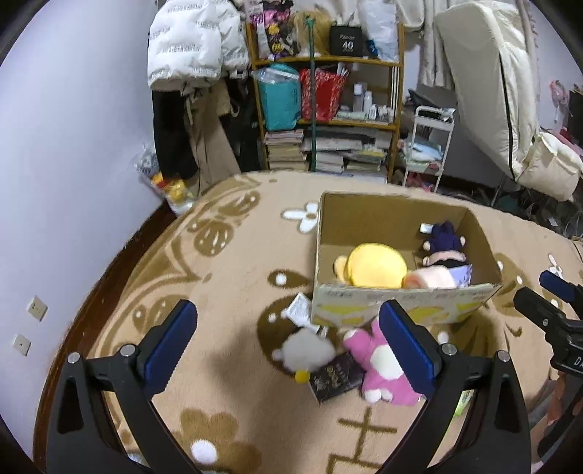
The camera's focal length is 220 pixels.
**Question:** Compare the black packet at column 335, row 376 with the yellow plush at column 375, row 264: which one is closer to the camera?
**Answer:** black packet

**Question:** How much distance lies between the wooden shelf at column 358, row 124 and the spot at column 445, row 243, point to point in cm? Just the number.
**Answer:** 85.3

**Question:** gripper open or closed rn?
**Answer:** The gripper is open, with its black fingers spread apart.

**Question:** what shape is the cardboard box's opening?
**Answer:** It's roughly rectangular.

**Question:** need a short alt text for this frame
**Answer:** Black robot grippers reach over a bed with plush toys scattered around and inside an open cardboard box.

